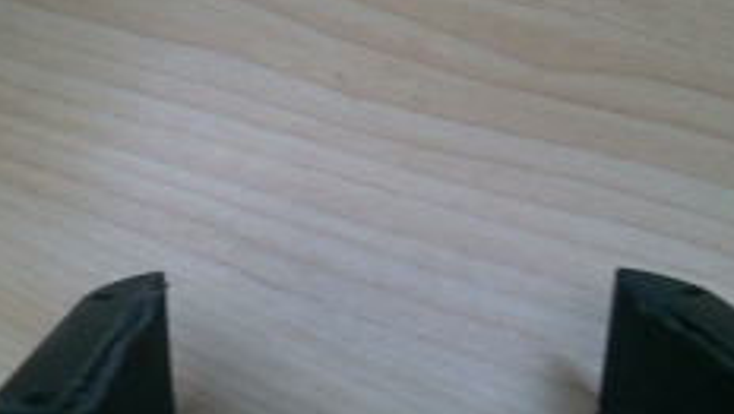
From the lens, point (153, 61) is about 5.6 inches away.
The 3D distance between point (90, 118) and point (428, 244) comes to 2.8 inches.
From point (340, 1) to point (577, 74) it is 2.1 inches.
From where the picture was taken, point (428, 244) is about 4.7 inches away.
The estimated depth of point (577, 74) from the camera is 5.7 inches.
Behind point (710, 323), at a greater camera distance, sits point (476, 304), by 1.6 inches.
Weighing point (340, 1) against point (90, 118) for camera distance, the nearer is point (90, 118).
